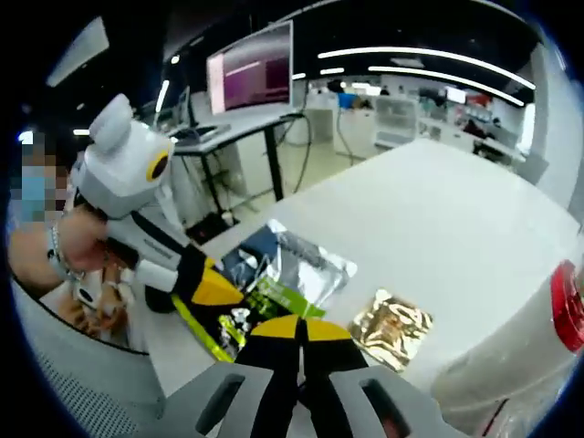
what depth is the surface at column 369, row 88 at
[A] 5 feet
[B] 22 feet
[C] 11 feet
[D] 2 feet
C

Estimate the distance that separates the surface at column 369, row 88 and the surface at column 292, row 148.
[A] 7 feet
[B] 5 feet
[C] 3 feet
A

Can you tell how far the surface at column 246, row 197 is from the camera?
[A] 15 feet
[B] 23 feet
[C] 6 feet
[D] 10 feet
C

the surface at column 416, row 318 or the surface at column 210, row 227 nearer to camera
[A] the surface at column 416, row 318
[B] the surface at column 210, row 227
A

what is distance of the surface at column 292, row 148 to the camera
[A] 11 feet
[B] 7 feet
A

Quick check: how far is the surface at column 427, row 250 from the surface at column 210, row 227?
[A] 11 feet
[B] 7 feet
[C] 5 feet
C

